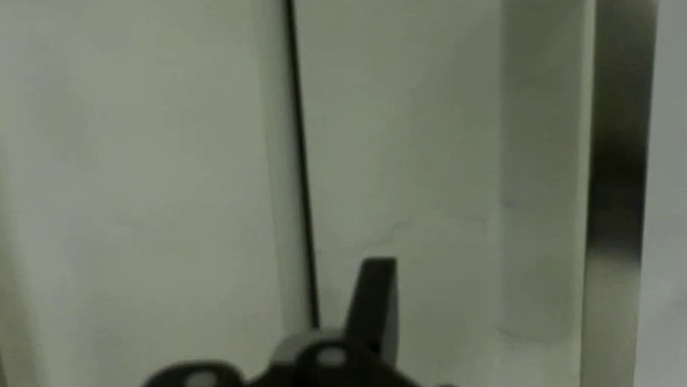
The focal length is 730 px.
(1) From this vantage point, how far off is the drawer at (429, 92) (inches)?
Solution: Roughly 7.1 in from the viewpoint.
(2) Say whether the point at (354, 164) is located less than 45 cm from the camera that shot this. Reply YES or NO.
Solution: YES
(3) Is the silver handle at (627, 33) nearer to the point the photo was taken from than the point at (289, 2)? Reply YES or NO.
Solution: YES
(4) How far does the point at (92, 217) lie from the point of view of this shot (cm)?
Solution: It's roughly 21.9 cm from the lens.
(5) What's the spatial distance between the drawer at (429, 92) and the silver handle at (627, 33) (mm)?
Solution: approx 55 mm
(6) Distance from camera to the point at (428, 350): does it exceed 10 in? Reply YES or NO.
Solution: NO
